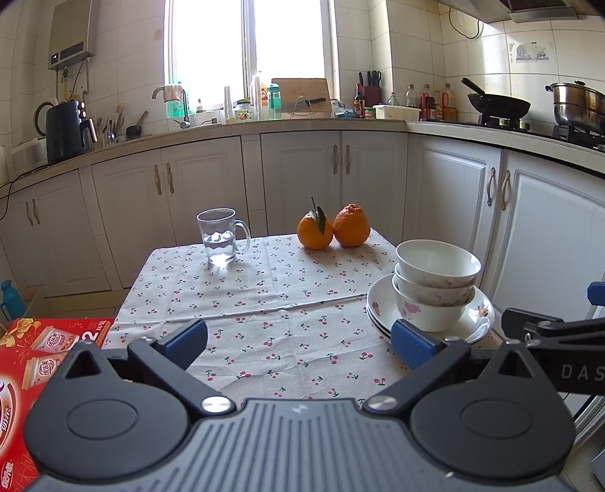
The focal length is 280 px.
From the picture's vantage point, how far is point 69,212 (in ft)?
3.486

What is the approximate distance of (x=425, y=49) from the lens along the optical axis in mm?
1365

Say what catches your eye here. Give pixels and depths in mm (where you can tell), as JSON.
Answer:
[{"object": "cherry-print tablecloth", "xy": [246, 288], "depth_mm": 478}, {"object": "glass mug", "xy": [221, 237]}, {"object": "bowls", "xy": [436, 284], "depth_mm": 280}, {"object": "red box", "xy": [41, 360]}]

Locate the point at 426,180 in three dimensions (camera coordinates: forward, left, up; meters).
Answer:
(1.246, -0.596, 0.320)

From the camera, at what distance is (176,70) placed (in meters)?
1.408

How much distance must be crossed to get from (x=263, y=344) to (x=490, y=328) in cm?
29.6

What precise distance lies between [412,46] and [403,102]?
41.7cm

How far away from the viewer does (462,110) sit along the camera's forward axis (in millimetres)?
1406

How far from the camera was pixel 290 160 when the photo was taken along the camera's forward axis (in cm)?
126.0

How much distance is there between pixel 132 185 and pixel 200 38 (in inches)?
42.79

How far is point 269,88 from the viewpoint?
50.49 inches

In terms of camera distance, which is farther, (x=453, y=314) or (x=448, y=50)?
(x=448, y=50)

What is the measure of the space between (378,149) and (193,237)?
39.62 inches

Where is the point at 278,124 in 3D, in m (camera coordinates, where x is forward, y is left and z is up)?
(1.149, 0.103, 0.527)

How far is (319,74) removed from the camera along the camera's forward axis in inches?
64.37

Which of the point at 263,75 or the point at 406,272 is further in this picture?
the point at 263,75

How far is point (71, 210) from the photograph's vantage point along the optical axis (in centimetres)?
106.3

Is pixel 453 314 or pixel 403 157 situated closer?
pixel 453 314
